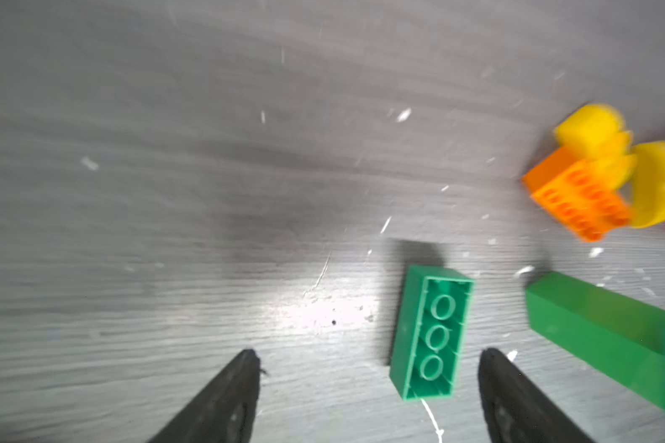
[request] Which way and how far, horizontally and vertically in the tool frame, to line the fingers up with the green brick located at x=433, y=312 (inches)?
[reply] The sideways and vertical offset from the gripper's axis to the green brick located at x=433, y=312 is 1.4 inches right and 1.0 inches down.
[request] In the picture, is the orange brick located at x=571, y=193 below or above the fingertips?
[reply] In the picture, the orange brick located at x=571, y=193 is above the fingertips.
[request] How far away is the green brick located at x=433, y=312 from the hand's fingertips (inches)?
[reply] The gap from the gripper tips to the green brick located at x=433, y=312 is around 2.5 inches.
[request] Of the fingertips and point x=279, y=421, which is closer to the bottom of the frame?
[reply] Point x=279, y=421 is nearer the bottom of the frame than the fingertips.
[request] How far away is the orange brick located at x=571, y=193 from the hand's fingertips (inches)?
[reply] The gap from the gripper tips to the orange brick located at x=571, y=193 is around 6.2 inches.
